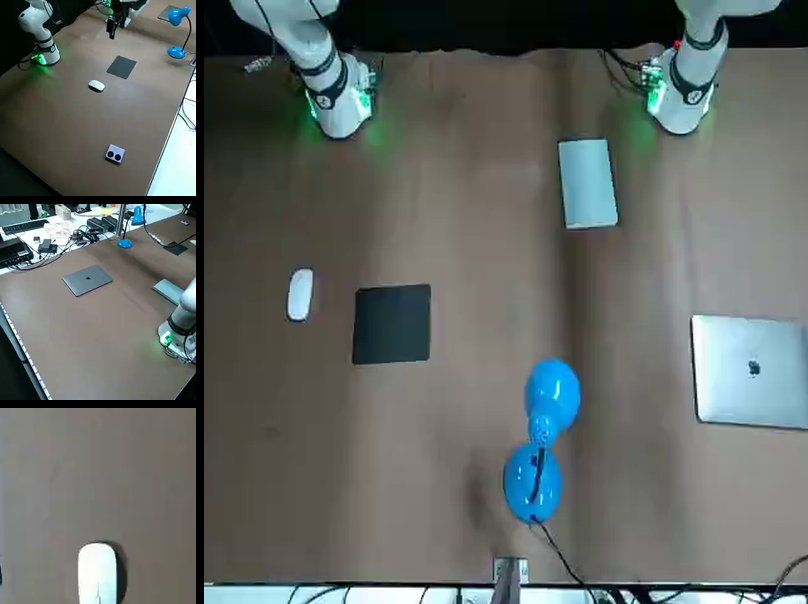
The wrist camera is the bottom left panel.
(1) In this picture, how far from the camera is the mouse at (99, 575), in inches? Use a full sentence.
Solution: The distance between the lens and the mouse at (99, 575) is 22.7 in.
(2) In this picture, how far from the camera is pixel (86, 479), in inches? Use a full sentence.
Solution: The distance between the lens and pixel (86, 479) is 22.4 in.
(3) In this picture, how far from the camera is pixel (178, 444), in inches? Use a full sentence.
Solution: The distance between the lens and pixel (178, 444) is 22.1 in.
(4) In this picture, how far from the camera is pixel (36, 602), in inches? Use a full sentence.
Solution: The distance between the lens and pixel (36, 602) is 23.6 in.
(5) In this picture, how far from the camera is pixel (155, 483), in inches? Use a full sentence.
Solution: The distance between the lens and pixel (155, 483) is 22.4 in.
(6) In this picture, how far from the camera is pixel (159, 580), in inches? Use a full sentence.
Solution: The distance between the lens and pixel (159, 580) is 23.4 in.
